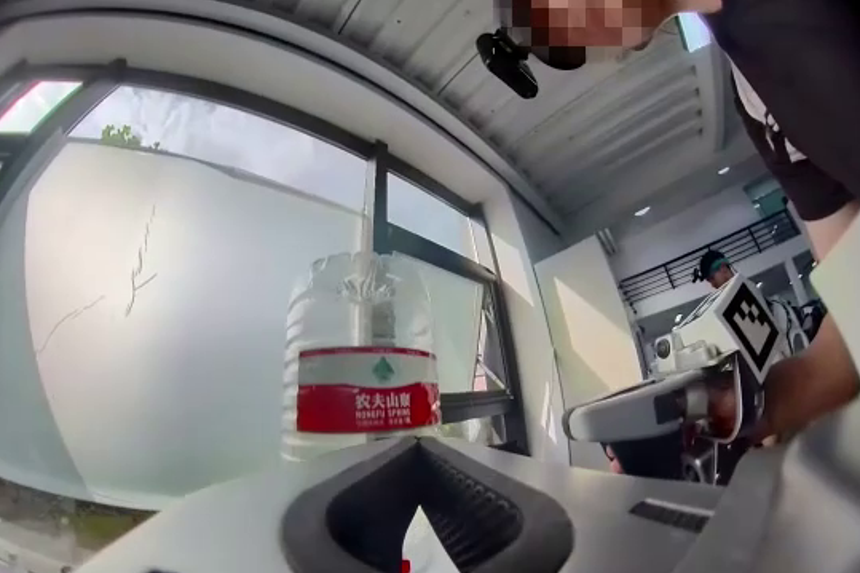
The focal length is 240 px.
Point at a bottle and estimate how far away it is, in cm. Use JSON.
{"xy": [359, 366], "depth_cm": 27.3}
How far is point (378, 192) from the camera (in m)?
1.121
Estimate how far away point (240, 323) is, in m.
0.675
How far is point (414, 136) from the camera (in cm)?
125.6
